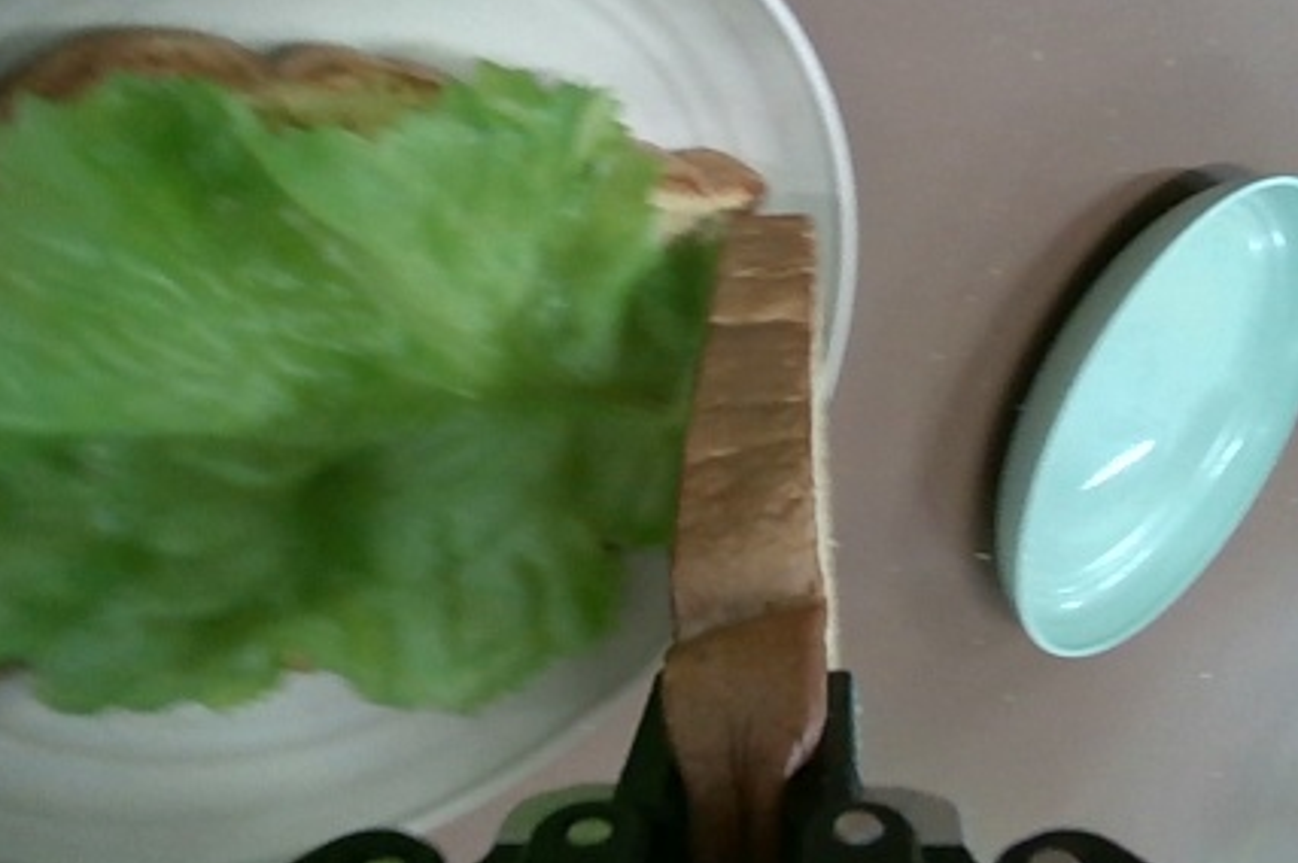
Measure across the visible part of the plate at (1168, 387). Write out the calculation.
Real size ≈ 19.6 cm
Opposite edges: (1031, 634), (1292, 178)
Size in pixels = √((1292 - 1031)² + (634 - 178)²) = 525 px
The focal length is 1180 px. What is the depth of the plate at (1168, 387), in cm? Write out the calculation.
Distance from the camera = focal length · real size / size in pixels = 1180 · 19.6 / 525 = 44.1 cm
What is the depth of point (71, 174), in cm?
15.7
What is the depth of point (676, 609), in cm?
14.2
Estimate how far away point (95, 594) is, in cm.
17.5
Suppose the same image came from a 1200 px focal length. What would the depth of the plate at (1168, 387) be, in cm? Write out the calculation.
Distance from the camera = focal length · real size / size in pixels = 1200 · 19.6 / 525 = 44.8 cm
